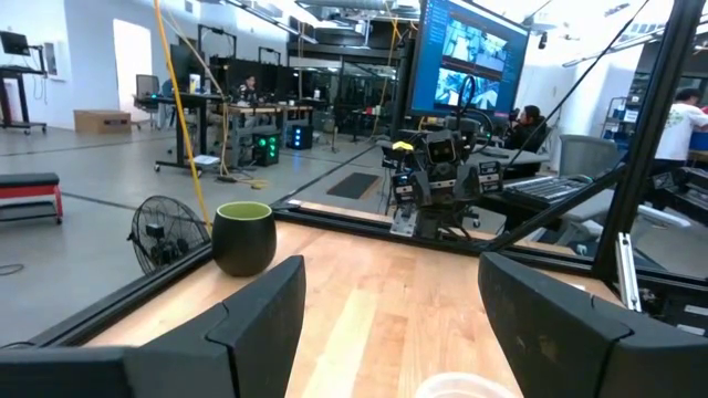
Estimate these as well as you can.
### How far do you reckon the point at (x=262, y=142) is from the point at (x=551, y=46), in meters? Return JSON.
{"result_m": 4.227}

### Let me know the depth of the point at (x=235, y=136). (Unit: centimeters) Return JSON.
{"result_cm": 450.4}

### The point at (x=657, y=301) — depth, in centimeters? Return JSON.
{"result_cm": 69.6}

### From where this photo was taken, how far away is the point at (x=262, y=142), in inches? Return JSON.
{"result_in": 191.5}

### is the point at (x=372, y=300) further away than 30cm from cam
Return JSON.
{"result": true}

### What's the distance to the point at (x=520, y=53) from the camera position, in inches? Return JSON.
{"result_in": 60.1}

